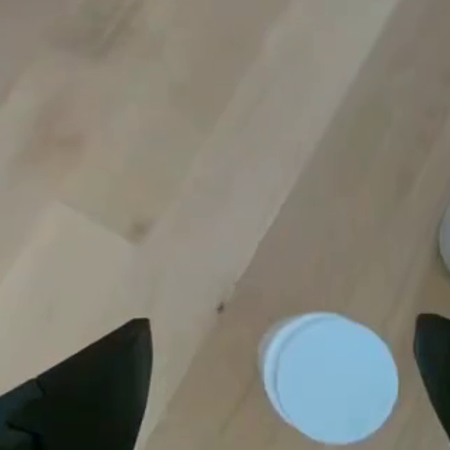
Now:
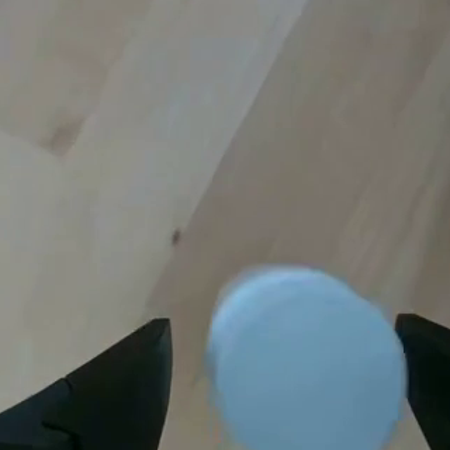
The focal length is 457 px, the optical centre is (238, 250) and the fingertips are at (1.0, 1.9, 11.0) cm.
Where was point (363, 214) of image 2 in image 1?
[362, 292]
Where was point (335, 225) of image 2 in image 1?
[341, 299]
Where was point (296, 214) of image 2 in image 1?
[312, 290]
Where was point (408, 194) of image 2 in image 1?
[395, 279]
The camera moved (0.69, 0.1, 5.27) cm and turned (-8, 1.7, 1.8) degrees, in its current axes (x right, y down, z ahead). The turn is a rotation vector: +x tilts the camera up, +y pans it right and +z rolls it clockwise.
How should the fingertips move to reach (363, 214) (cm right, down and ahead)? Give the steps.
Match in image 1: (362, 292)
Lens distortion: small
Corrected for the turn = (362, 292) rotated by (8, -1.7, -1.8) degrees = (347, 224)
Shift in x = 347 - 363 = -16 px
Pixels from centre = 347 - 238 = 109 px
Depth = (focal length * move right - pixels from centre * move ahead) / shift = (457 * 0.69 - 109 * 5.27) / (-16) = (315.33 - 574.43) / (-16) = -259.1 / (-16) = 16.2 cm
Right of the camera = (x - centre x) * depth / focal length = (363 - 238) * 16.2 / 457 = 4.4 cm
Down from the camera = (y - centre y) * depth / focal length = (214 - 250) * 16.2 / 457 = -1.3 cm
Offset = (right, down, depth) - fingertips = (4.4, -1.3, 16.2) - (1.0, 1.9, 11.0) = (3.4, -3.2, 5.2) cm
Between the fingers? no
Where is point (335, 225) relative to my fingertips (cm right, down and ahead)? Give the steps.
Match in image 1: (341, 299)
Lens distortion: small
Corrected for the turn = (341, 299) rotated by (8, -1.7, -1.8) degrees = (327, 232)
Shift in x = 327 - 335 = -8 px, too small to triangulate
Depth by eye ≈ 15.3 cm
Right of the camera = (x - centre x) * depth / focal length = (335 - 238) * 15.3 / 457 = 3.2 cm
Down from the camera = (y - centre y) * depth / focal length = (225 - 250) * 15.3 / 457 = -0.8 cm
Offset = (right, down, depth) - fingertips = (3.2, -0.8, 15.3) - (1.0, 1.9, 11.0) = (2.2, -2.7, 4.3) cm
Between the fingers? no
